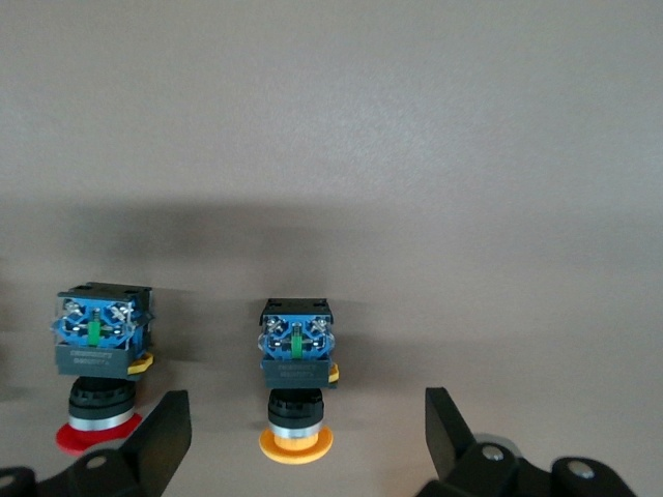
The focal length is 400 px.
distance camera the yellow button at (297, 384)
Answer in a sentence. The picture puts the yellow button at (297, 384) at a depth of 0.198 m.
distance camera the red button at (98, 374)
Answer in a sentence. The picture puts the red button at (98, 374) at a depth of 0.188 m.
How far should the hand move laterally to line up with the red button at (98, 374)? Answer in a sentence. The side-to-side move that centers the gripper on the red button at (98, 374) is 0.100 m left.
